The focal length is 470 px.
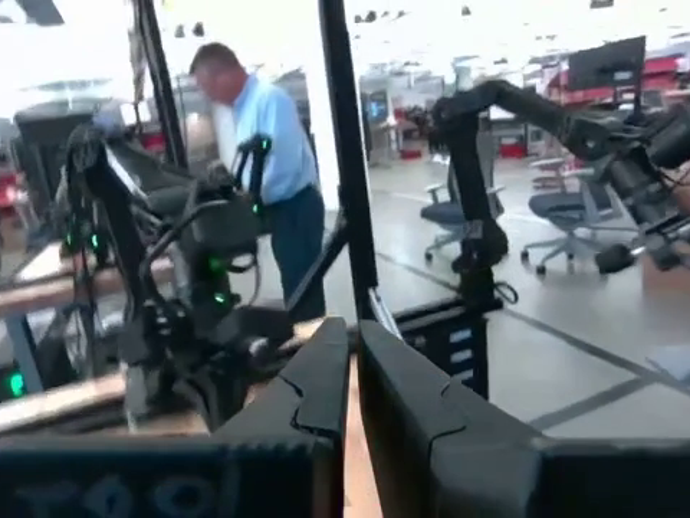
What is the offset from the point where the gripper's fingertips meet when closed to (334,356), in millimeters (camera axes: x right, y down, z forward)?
(-5, -3, -27)

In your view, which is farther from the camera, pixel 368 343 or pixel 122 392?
pixel 122 392

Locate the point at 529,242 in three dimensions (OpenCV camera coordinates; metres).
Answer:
(1.425, -0.127, 3.706)

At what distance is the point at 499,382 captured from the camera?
218.6 cm

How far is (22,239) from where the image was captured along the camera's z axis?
4.640 meters

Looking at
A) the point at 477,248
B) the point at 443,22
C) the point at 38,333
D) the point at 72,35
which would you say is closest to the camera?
the point at 477,248

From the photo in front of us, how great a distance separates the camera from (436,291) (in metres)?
3.128

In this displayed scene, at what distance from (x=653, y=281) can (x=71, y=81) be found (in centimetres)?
506.5

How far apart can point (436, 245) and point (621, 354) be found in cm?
193.0

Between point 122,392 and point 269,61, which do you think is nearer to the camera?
point 122,392

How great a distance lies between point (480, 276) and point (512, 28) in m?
4.648

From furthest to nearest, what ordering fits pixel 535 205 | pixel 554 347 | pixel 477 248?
pixel 535 205
pixel 554 347
pixel 477 248

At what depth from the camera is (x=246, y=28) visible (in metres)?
4.546

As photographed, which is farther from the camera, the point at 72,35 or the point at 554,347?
the point at 72,35

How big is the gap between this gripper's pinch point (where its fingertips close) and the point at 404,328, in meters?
0.757

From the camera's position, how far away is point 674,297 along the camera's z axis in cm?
278.9

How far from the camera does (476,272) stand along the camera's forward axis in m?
0.894

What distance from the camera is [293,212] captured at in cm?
181.3

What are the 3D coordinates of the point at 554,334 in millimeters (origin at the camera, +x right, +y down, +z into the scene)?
(1109, 403, 2544)

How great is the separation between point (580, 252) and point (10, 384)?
3.478 metres

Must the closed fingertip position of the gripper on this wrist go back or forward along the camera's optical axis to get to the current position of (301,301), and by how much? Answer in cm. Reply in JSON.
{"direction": "forward", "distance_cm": 66.2}

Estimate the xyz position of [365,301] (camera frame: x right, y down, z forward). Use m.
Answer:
(0.035, 0.074, 0.811)

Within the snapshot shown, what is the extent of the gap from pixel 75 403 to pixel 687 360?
1.090 metres

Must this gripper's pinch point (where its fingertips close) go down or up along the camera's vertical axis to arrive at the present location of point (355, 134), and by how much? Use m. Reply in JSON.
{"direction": "up", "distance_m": 0.216}

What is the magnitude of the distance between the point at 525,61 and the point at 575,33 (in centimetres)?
49.3

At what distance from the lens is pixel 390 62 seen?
4.873 metres

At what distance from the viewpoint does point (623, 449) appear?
0.037 metres
